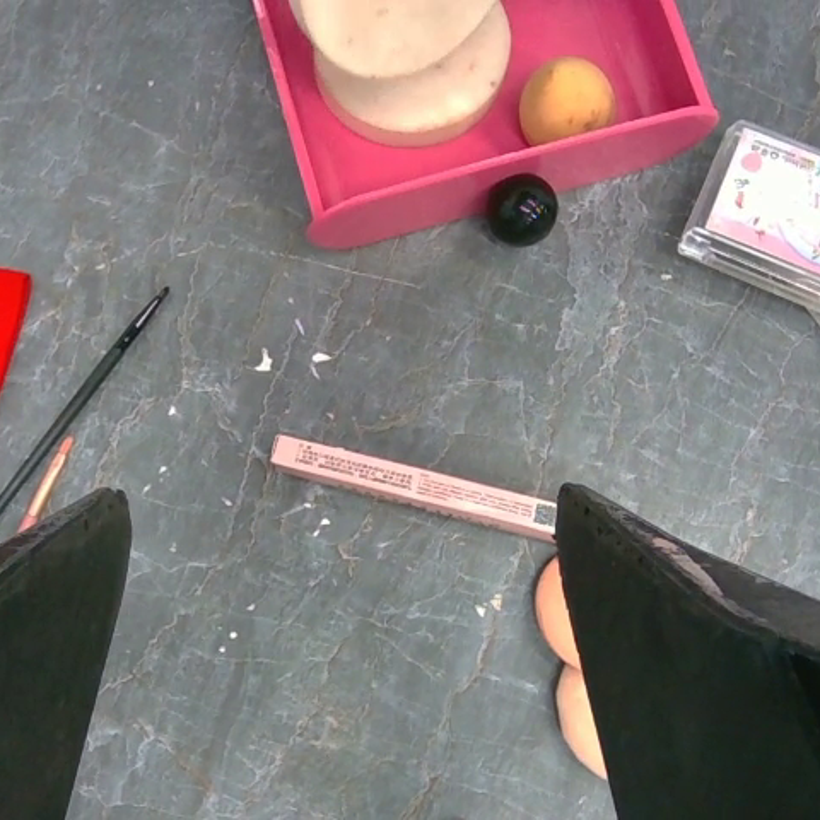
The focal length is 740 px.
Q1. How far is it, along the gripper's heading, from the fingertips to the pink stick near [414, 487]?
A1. Roughly 3.3 in.

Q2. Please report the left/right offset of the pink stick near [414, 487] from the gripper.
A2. Close to 1.1 in right.

